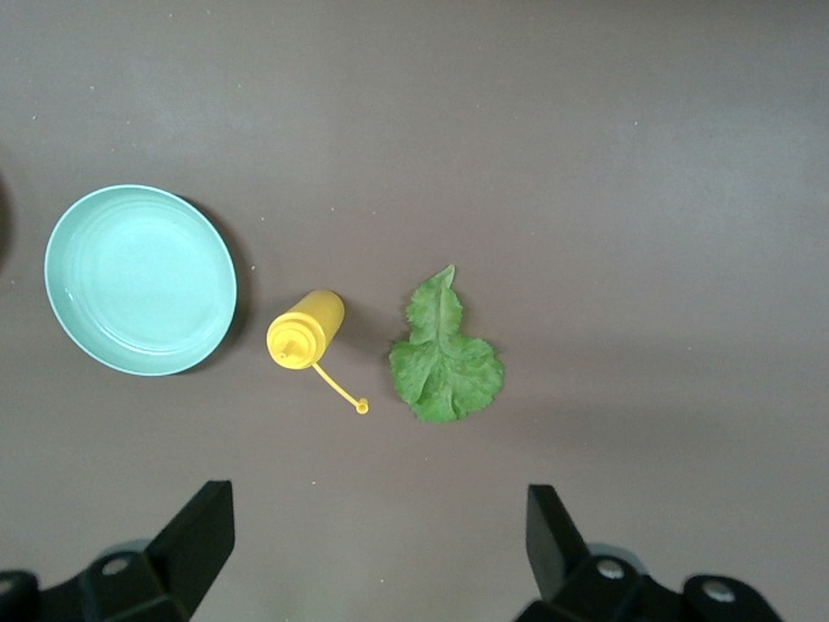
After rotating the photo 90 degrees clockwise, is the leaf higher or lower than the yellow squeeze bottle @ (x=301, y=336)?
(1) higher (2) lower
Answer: (2) lower
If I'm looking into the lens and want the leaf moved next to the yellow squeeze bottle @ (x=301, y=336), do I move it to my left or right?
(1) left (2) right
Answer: (2) right
